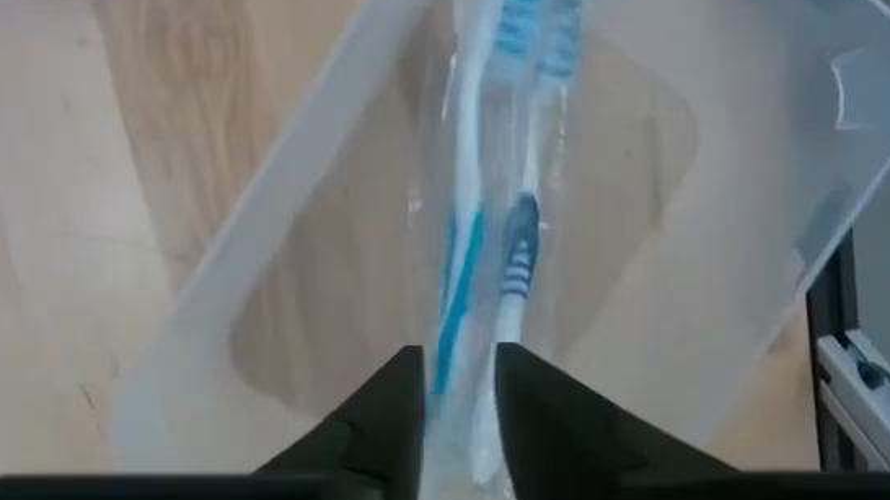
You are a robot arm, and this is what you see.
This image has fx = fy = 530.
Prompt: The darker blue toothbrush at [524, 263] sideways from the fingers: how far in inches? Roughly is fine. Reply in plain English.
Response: Laterally, the darker blue toothbrush at [524, 263] lies away from the gripper tips by 1 in to the right.

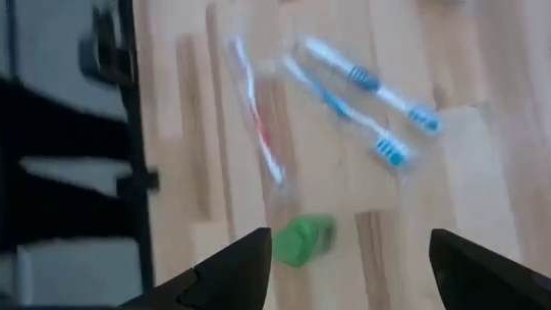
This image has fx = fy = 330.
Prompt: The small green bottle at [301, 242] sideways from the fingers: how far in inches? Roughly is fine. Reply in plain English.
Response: Laterally, the small green bottle at [301, 242] lies away from the gripper tips by 1 in to the left.

